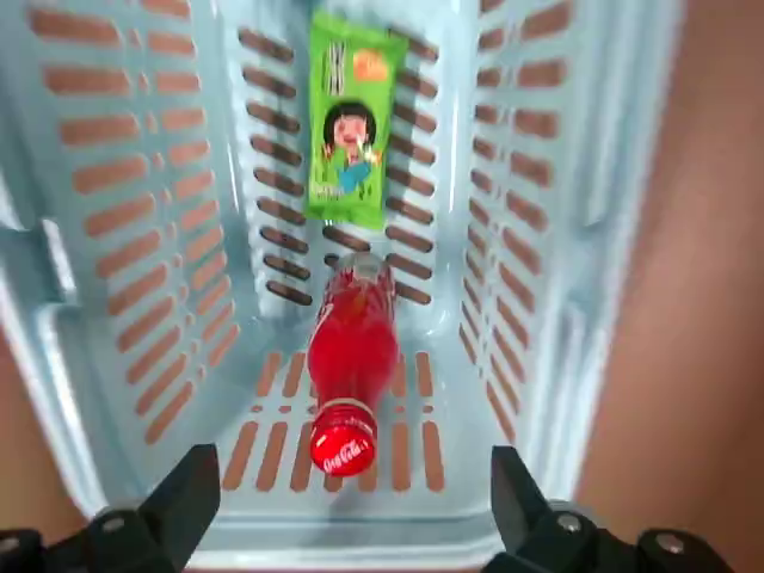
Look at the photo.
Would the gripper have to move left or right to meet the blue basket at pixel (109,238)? Left.
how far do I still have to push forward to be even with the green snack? 0.145 meters.
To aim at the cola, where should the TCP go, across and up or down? Left: 0.009 meters, up: 0.010 meters.
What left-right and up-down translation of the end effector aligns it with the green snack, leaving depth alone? Left: 0.013 meters, up: 0.142 meters.
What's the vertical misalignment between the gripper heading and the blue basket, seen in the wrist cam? Up: 0.071 meters.
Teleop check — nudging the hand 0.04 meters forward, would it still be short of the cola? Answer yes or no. Yes.
